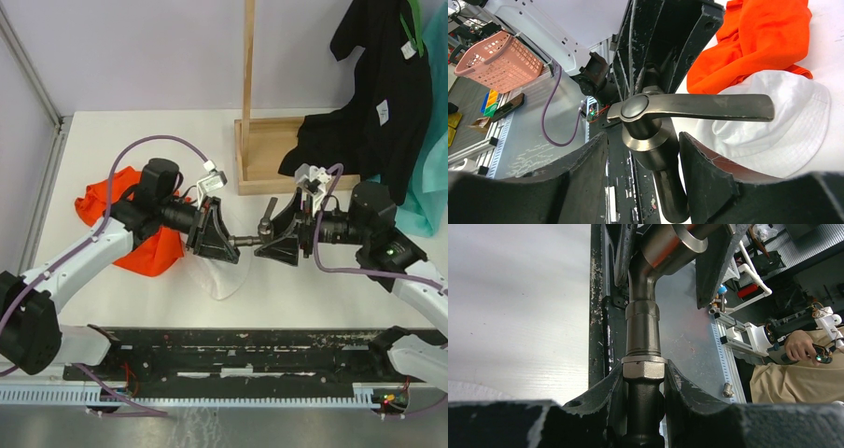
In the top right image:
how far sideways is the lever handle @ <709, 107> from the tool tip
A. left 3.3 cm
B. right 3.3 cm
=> B
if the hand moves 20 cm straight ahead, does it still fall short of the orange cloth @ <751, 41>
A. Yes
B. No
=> A
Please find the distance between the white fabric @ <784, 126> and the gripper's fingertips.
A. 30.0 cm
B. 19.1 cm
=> A
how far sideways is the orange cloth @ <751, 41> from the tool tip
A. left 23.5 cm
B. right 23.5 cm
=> B
